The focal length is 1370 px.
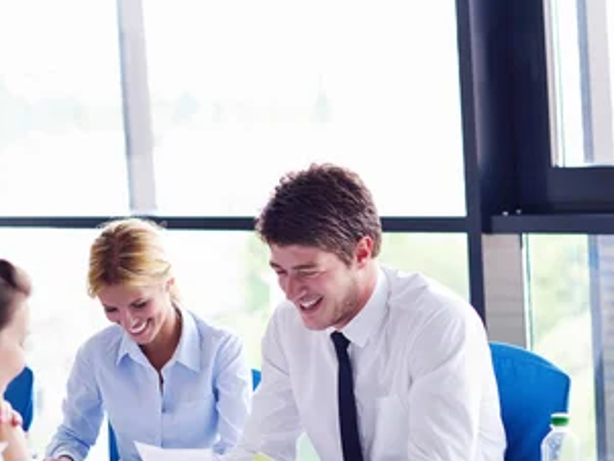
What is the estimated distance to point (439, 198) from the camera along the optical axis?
394cm

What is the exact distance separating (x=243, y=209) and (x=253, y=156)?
6.9 inches

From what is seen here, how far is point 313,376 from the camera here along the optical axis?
118 inches

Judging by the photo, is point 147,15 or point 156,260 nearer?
point 156,260

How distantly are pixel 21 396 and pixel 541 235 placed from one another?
149cm

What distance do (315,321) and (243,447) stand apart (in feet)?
1.19

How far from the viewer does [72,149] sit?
492 centimetres

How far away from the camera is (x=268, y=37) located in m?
4.35

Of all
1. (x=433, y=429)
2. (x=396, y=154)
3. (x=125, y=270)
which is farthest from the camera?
(x=396, y=154)

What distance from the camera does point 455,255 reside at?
3925 mm

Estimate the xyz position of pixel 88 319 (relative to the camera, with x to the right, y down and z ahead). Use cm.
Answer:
(-81, 33, 503)

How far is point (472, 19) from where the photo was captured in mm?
3688

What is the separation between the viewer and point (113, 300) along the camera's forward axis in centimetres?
338

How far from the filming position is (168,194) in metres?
4.63

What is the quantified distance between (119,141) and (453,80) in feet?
4.60

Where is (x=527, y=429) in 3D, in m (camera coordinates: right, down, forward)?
(0.47, 0.42, 2.93)

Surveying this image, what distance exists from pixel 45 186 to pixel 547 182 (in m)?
2.09

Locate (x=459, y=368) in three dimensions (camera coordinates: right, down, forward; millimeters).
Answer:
(304, 274, 2739)

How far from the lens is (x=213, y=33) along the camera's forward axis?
449 centimetres

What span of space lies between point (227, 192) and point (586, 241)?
1296 millimetres

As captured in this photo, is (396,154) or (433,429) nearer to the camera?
(433,429)

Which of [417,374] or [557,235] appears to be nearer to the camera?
[417,374]

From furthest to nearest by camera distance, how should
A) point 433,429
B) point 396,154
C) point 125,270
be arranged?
1. point 396,154
2. point 125,270
3. point 433,429
